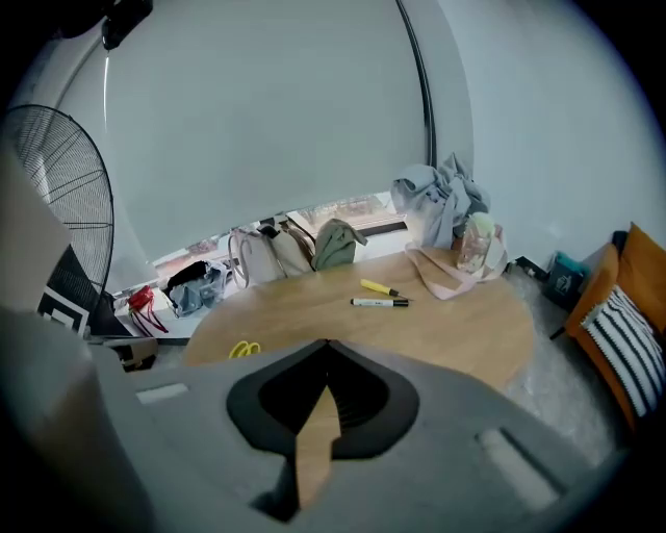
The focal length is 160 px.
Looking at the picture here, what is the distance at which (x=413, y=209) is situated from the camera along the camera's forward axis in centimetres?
61.8

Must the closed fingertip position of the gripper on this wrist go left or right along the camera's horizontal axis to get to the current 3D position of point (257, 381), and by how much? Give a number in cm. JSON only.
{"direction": "left", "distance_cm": 2.4}

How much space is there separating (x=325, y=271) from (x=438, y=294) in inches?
14.27

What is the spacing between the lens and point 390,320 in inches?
13.41

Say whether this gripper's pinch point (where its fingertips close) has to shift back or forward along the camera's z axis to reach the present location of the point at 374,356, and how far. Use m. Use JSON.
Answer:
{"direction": "back", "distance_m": 0.026}

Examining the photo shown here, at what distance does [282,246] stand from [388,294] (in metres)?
0.359

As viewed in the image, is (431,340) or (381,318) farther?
(381,318)

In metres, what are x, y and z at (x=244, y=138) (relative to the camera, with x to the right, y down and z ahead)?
(-0.352, -0.515, 0.501)

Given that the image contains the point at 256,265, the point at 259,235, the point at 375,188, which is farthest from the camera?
the point at 375,188

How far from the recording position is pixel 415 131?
23.41 inches

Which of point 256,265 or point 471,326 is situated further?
point 256,265

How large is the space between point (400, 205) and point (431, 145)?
374mm

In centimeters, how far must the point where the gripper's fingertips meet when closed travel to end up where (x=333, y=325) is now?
27.0

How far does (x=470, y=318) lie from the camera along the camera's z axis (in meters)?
0.283

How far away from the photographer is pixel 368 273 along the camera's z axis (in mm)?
500

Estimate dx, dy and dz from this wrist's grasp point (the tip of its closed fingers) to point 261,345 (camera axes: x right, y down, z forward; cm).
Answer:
(-15.7, 14.3, 23.3)

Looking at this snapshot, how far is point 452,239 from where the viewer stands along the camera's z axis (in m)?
0.493

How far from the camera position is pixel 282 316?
40.8 cm

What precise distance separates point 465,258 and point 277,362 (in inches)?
20.74

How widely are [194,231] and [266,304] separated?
591 millimetres

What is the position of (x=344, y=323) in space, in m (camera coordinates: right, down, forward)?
(0.036, 0.140, 0.358)

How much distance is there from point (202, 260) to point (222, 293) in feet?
0.579

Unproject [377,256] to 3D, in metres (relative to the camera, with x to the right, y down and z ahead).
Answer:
(0.216, -0.033, 0.698)

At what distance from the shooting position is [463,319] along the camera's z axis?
28.8 cm

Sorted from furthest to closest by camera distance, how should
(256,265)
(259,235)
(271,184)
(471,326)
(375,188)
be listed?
1. (375,188)
2. (271,184)
3. (256,265)
4. (259,235)
5. (471,326)

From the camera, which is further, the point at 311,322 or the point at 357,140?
the point at 357,140

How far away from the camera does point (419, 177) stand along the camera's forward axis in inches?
20.52
